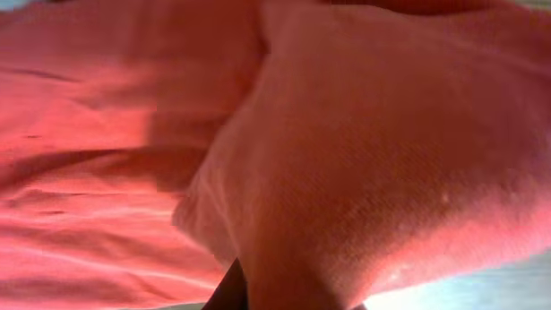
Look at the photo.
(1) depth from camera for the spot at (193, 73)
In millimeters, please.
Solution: 132 mm or so.
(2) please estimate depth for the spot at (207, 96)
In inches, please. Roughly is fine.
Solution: Roughly 5 in from the viewpoint.
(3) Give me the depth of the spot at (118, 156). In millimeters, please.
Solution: 146 mm or so.
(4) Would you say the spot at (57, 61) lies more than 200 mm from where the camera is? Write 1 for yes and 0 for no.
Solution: 0
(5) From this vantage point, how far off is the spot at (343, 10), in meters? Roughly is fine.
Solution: Depth: 0.12 m.
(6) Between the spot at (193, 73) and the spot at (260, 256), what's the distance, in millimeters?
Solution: I'd say 92 mm.
